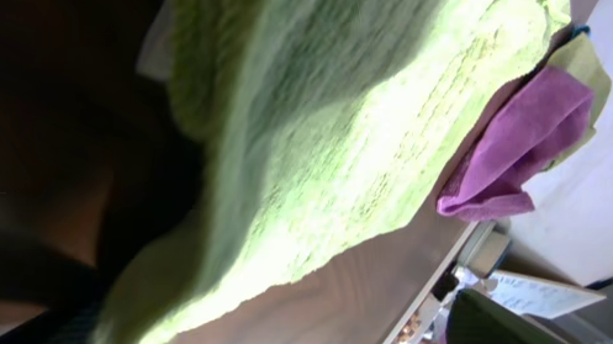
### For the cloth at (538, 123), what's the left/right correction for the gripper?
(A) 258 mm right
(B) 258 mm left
(A) 258 mm right

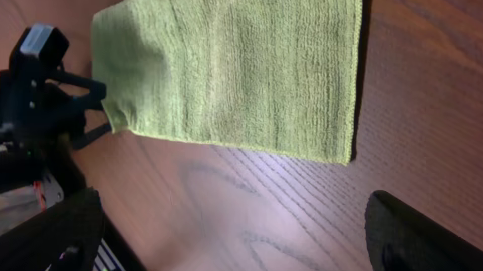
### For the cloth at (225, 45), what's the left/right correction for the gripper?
5 mm left

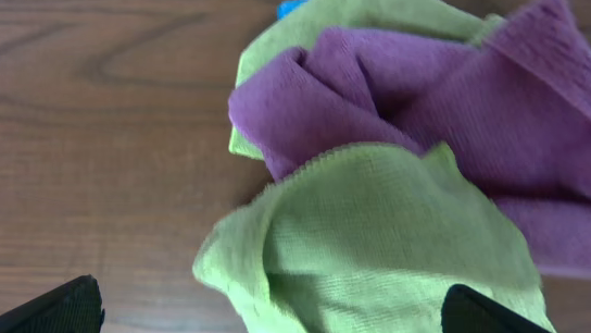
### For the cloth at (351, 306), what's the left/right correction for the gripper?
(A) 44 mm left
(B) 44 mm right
(B) 44 mm right

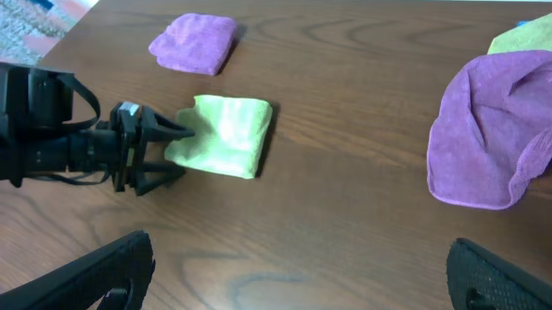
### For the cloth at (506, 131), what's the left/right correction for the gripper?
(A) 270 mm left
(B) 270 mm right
(B) 270 mm right

